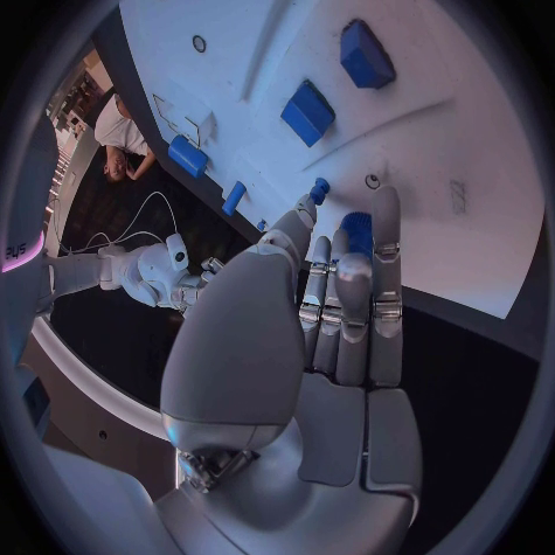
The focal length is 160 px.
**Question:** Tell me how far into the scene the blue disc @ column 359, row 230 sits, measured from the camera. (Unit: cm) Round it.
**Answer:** That's 12 centimetres.

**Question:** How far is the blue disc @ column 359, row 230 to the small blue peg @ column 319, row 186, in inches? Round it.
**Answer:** 2 inches or so.

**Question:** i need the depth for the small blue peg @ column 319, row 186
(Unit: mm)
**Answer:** The small blue peg @ column 319, row 186 sits about 118 millimetres away.

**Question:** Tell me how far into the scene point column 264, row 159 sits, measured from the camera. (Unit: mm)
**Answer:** Roughly 143 millimetres from the viewpoint.

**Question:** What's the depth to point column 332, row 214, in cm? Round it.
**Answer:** Its depth is about 15 centimetres.

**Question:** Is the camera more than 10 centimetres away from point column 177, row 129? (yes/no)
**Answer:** yes

